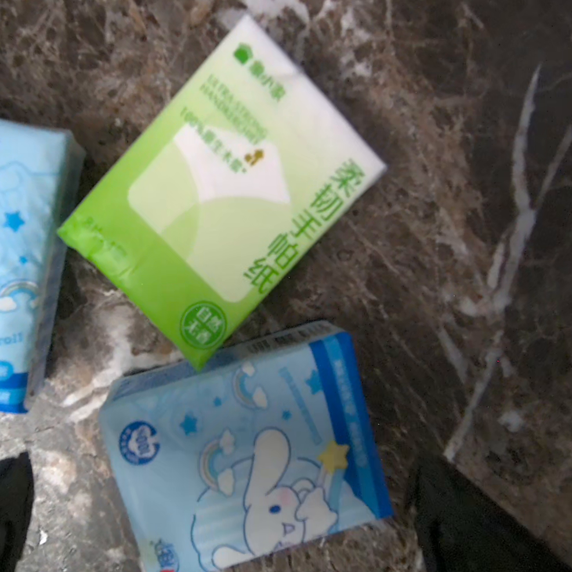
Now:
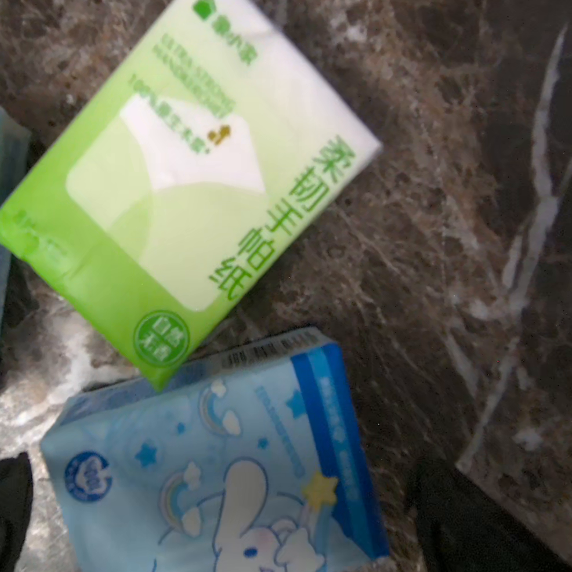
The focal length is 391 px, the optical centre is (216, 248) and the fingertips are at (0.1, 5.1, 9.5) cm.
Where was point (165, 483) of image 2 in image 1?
[204, 448]
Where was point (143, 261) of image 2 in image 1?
[190, 260]
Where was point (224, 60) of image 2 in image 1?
[258, 96]
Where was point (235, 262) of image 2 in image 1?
[265, 262]
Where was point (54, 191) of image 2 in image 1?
[118, 202]
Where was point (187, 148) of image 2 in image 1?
[227, 168]
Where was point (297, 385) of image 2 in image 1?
[315, 366]
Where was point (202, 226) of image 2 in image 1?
[239, 232]
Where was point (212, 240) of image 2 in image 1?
[246, 243]
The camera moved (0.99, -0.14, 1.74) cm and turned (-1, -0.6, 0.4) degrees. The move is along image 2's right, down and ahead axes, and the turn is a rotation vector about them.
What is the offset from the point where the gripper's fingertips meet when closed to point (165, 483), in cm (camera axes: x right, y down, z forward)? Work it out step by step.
Match in image 1: (204, 448)
Lens distortion: small
Without the rotation = (204, 448) rotated by (1, 0.6, -0.4) degrees = (210, 439)
Shift in x = 210 − 165 = 45 px
Pixels from centre = 210 − 216 = -6 px
Depth = (focal length × move right − pixels from centre × move ahead) ÷ shift = (391 × 0.99 − (-6) × 1.74) ÷ 45 = (387.09 − (-10.44)) ÷ 45 = 397.53 ÷ 45 = 8.8 cm
Right of the camera ≈ -1.2 cm
Down from the camera ≈ 4.9 cm
From the fingertips = (right, down, depth) − fingertips = (-1.2, 4.9, 8.8) − (0.1, 5.1, 9.5) = (-1.3, -0.2, -0.7) cm
Would closing now pinch that exact spot? yes
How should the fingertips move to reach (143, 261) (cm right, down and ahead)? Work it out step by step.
Match in image 1: (190, 260)
Lens distortion: small
Without the rotation = (190, 260) rotated by (1, 0.6, -0.4) degrees = (194, 253)
Shift in x = 194 − 143 = 51 px
Pixels from centre = 194 − 216 = -22 px
Depth = (focal length × move right − pixels from centre × move ahead) ÷ shift = (391 × 0.99 − (-22) × 1.74) ÷ 51 = (387.09 − (-38.28)) ÷ 51 = 425.37 ÷ 51 = 8.3 cm
Right of the camera = (x − centre x) × depth ÷ focal length = (143 − 216) × 8.3 ÷ 391 = -1.5 cm
Down from the camera = (y − centre y) × depth ÷ focal length = (261 − 248) × 8.3 ÷ 391 = 0.3 cm
From the fingertips = (right, down, depth) − fingertips = (-1.5, 0.3, 8.3) − (0.1, 5.1, 9.5) = (-1.6, -4.8, -1.2) cm
Would closing now pinch that exact spot? no
